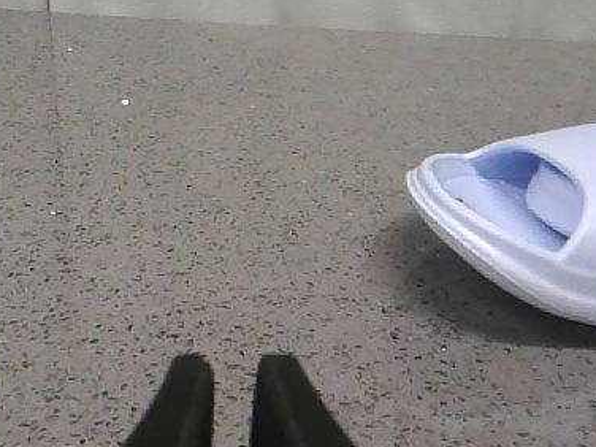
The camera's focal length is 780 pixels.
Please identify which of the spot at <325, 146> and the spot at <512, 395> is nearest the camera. It's the spot at <512, 395>.
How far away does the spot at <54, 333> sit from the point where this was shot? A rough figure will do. 246 mm.
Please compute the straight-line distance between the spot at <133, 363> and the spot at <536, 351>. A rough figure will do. Just about 129 mm.
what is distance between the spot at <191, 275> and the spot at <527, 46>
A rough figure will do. roughly 410 mm
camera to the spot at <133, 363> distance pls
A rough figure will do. About 237 mm.
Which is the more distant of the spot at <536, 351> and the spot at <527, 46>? The spot at <527, 46> is the farther one.
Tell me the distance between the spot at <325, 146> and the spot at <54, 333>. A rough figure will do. My estimate is 195 mm.
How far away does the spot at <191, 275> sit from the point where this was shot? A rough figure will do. Depth: 283 mm.
